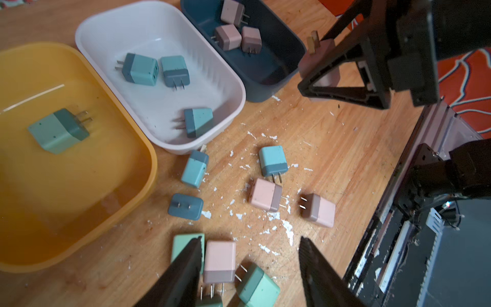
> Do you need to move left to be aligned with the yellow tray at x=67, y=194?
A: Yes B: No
A: Yes
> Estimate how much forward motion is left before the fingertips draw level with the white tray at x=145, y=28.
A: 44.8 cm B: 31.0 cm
B: 31.0 cm
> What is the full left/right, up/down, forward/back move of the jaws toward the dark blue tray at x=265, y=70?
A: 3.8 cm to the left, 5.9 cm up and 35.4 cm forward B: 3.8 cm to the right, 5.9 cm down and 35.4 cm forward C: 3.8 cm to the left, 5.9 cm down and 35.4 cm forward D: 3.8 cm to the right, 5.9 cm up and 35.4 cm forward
D: 3.8 cm to the right, 5.9 cm up and 35.4 cm forward
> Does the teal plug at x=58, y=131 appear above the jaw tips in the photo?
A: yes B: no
A: yes
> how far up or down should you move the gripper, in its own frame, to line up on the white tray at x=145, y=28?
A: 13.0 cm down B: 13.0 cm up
B: 13.0 cm up
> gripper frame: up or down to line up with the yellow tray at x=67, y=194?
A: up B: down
B: down
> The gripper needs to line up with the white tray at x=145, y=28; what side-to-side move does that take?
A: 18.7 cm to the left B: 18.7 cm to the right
A: 18.7 cm to the left
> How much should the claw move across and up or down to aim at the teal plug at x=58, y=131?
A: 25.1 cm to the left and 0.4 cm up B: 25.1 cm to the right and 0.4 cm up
A: 25.1 cm to the left and 0.4 cm up
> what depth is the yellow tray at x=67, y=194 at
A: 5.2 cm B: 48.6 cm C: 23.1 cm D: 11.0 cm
C: 23.1 cm
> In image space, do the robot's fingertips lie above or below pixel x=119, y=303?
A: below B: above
B: above
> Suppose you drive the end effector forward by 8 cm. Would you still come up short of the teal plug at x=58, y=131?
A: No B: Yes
B: Yes
